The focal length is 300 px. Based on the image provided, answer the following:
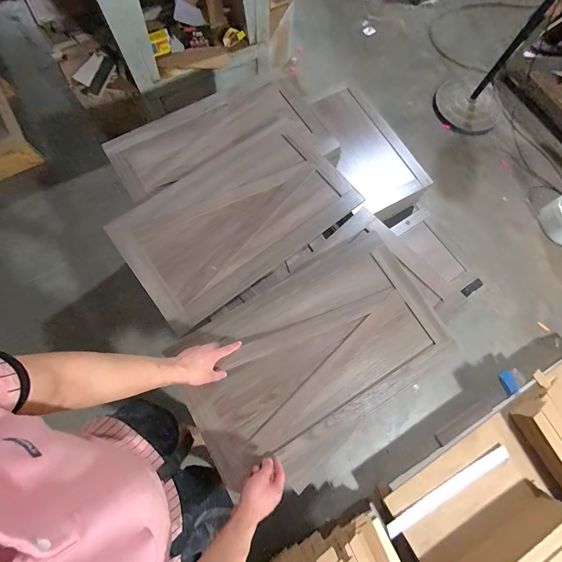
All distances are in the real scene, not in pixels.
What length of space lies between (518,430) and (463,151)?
1668mm

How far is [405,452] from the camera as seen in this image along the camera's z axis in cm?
142.0

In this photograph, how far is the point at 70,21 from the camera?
1393 mm

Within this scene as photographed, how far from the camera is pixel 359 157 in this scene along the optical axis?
1490mm

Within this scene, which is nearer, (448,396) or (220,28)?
(448,396)

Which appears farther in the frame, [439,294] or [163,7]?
[163,7]

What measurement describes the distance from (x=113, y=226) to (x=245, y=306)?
18.11 inches

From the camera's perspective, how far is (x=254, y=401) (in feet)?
2.377

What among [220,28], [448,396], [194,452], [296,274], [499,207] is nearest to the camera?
[194,452]

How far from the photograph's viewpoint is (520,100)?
1.944m

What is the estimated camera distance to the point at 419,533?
1171mm

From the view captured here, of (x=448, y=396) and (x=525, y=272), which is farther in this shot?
(x=525, y=272)

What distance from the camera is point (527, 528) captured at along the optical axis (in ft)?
3.586

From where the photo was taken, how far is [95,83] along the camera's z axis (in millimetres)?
1503

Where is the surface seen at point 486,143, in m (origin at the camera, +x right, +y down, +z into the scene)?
(1.352, -0.909, 1.963)

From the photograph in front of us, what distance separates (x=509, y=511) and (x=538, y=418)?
1.255 ft

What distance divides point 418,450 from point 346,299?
1.081m

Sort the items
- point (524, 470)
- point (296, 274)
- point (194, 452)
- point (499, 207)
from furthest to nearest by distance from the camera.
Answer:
point (499, 207), point (524, 470), point (296, 274), point (194, 452)

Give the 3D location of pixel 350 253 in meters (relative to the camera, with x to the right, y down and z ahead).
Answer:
(0.195, -0.078, 0.832)

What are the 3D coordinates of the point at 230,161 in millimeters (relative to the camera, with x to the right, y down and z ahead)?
(-163, -384, 958)

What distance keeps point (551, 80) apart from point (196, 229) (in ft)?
7.835

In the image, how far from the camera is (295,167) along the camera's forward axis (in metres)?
0.952

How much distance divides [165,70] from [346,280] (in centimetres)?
147.4
